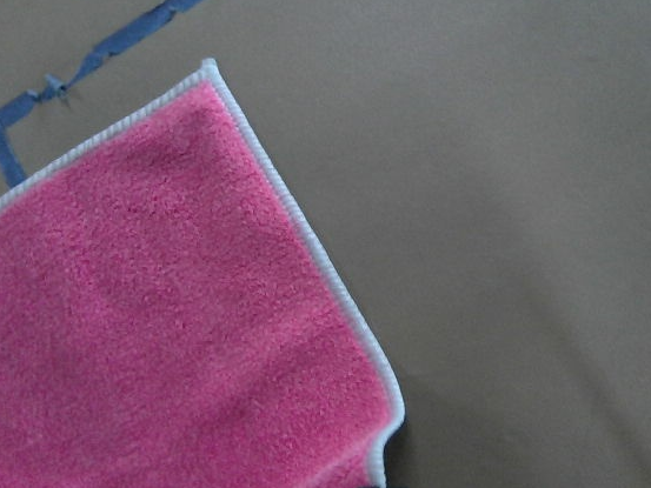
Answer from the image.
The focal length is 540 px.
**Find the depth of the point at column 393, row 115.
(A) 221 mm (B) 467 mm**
A

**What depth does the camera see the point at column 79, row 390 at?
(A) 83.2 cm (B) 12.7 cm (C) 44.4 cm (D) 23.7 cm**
D

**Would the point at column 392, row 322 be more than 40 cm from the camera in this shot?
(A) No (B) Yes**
A

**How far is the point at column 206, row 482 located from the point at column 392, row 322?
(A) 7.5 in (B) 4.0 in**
B

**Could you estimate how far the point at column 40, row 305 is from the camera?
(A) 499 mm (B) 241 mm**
B

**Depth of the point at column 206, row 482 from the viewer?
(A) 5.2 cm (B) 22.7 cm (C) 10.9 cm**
B

